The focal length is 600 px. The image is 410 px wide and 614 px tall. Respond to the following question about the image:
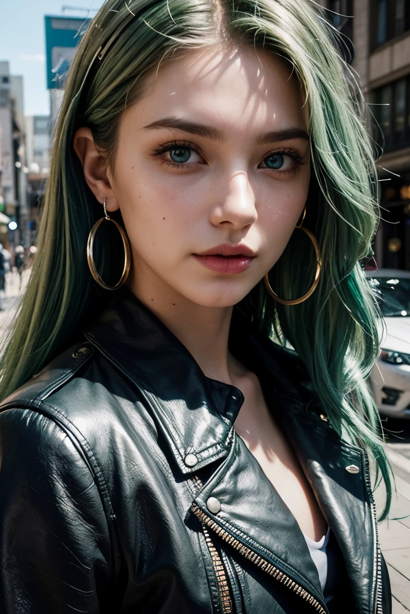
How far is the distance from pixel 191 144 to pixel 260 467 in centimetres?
63

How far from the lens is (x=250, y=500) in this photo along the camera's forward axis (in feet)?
3.57

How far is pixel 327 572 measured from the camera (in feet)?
4.06

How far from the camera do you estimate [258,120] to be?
112 centimetres

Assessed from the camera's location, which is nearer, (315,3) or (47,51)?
(315,3)

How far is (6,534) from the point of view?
841 mm

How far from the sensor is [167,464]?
1024 mm

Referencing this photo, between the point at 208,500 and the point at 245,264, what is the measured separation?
44cm

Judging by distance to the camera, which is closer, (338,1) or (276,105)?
(276,105)

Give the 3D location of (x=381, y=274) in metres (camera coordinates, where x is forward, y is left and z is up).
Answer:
(7.42, -2.17, 0.41)

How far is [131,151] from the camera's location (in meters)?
1.14

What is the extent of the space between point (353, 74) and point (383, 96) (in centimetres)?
1823

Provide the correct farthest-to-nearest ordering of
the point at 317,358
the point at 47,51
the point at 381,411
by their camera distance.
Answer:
the point at 47,51 → the point at 381,411 → the point at 317,358

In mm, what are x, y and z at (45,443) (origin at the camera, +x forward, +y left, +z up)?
(882, 234, -201)

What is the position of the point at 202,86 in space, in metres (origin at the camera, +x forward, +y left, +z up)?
(1.08, 0.00, 0.40)

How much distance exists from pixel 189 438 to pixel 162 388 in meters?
0.11

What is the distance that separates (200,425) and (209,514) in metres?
0.16

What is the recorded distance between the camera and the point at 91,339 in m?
1.16

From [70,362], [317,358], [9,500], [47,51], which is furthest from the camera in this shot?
[47,51]

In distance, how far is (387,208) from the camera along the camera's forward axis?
1861cm

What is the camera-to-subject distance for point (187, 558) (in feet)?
3.13

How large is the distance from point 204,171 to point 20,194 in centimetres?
7508

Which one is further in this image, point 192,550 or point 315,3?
point 315,3
